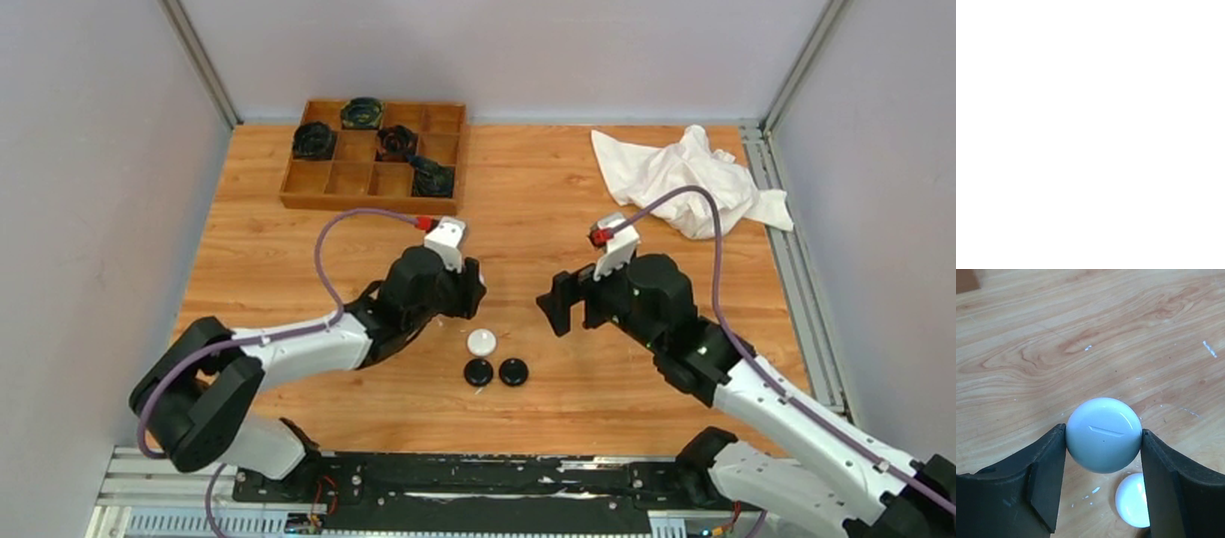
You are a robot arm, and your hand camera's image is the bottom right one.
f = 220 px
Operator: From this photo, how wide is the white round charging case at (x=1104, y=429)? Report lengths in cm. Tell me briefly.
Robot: Somewhere near 4.6 cm.
